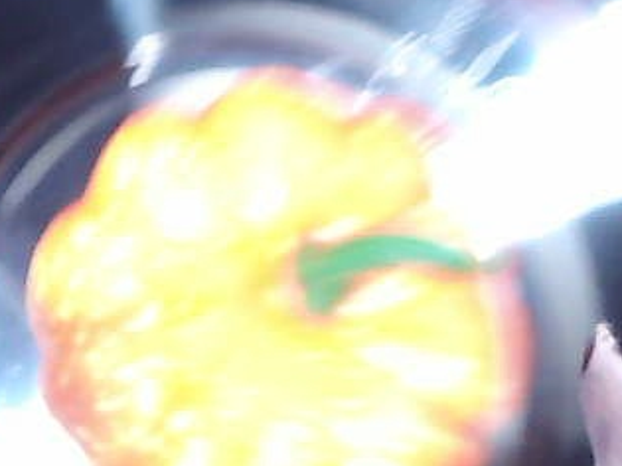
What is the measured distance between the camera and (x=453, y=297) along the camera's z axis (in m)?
0.13

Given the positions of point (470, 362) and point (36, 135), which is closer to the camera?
point (470, 362)

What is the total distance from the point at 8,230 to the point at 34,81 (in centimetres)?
3.3

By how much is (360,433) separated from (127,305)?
38mm

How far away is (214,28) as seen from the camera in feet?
0.64

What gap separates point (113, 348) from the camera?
130 mm

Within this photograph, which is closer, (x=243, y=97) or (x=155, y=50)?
(x=243, y=97)

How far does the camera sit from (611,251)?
193 millimetres

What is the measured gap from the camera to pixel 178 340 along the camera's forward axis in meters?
0.13

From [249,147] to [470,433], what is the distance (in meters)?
0.05

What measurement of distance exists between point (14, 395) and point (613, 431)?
119 mm

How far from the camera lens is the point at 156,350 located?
13.0 centimetres

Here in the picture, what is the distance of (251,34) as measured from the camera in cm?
19.5

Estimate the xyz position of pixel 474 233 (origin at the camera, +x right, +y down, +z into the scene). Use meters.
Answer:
(0.025, 0.000, 0.137)

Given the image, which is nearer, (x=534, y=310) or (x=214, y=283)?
(x=214, y=283)

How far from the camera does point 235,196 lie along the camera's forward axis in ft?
0.44

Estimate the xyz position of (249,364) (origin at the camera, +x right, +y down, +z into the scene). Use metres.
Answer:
(-0.009, 0.019, 0.129)

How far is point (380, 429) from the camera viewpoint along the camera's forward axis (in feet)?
0.42

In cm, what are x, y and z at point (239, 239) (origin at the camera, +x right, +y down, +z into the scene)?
(-1.1, 0.1, 13.3)

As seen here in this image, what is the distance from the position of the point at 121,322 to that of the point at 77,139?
76 mm
